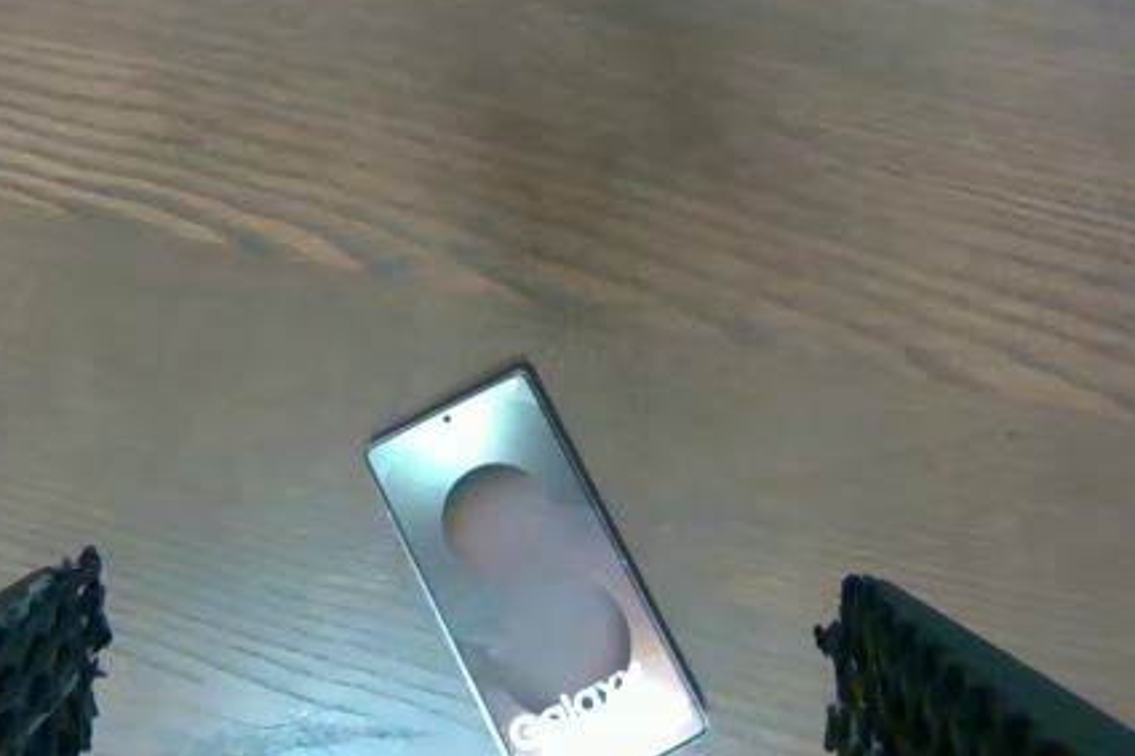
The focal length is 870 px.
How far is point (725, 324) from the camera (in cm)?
38.1
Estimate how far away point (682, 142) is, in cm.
39.7
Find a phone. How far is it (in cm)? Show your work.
Position in the image: (580, 682)
Edge pixels: (448, 636), (623, 545)
Size in pixels = sqrt((623 - 448)^2 + (636 - 545)^2) = 197 px
Actual size: about 8.0 cm
Distance = focal length * actual size / size in pixels = 870 * 8.0 / 197 = 35.3 cm
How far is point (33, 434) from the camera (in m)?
0.370
